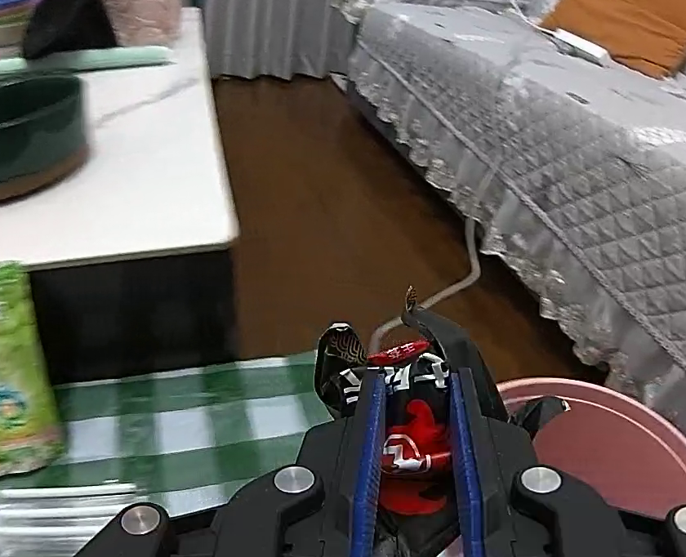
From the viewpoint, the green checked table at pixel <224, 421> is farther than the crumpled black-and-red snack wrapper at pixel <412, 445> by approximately 19 cm.
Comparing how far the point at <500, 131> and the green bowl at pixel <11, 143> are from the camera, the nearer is the green bowl at pixel <11, 143>.
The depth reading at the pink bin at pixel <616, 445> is 38 cm.
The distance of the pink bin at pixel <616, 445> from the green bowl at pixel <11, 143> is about 54 cm.
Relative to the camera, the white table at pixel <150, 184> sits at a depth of 34 cm.
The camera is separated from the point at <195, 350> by 33 cm.
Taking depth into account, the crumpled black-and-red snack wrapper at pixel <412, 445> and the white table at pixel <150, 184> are 29 cm apart.
